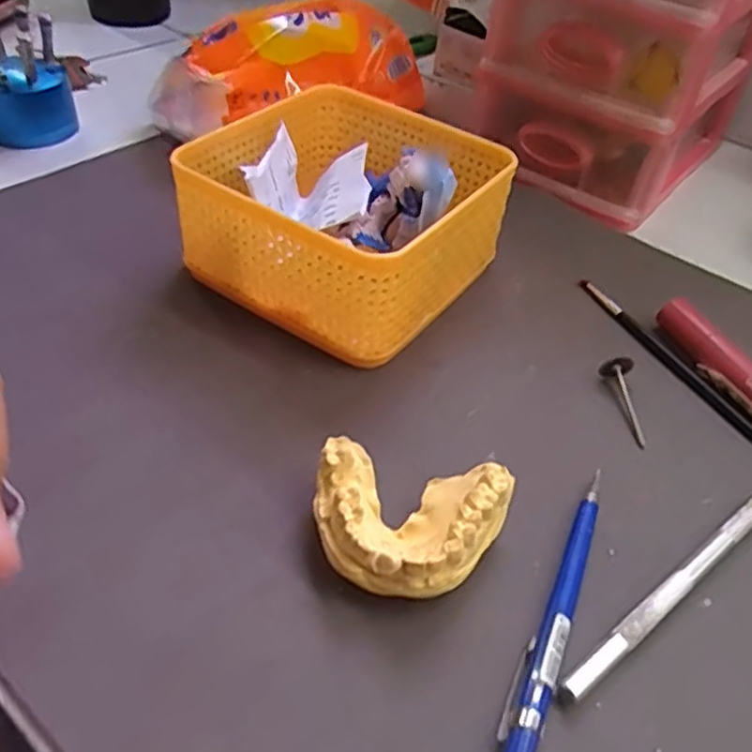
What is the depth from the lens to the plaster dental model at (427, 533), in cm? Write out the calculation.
Edges: (312, 498), (500, 531)
Actual size across the view ≈ 6.8 cm
Apparent size = √((500 − 312)² + (531 − 498)²) = 191 px
Focal length ≈ 710 px
Distance = focal length × actual size / apparent size = 710 × 6.8 / 191 = 25.3 cm
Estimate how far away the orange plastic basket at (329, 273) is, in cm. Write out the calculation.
Edges: (170, 155), (484, 271)
Actual size across the view ≈ 17.2 cm
Apparent size = √((484 − 170)² + (271 − 155)²) = 335 px
Distance = focal length × actual size / apparent size = 710 × 17.2 / 335 = 36.5 cm
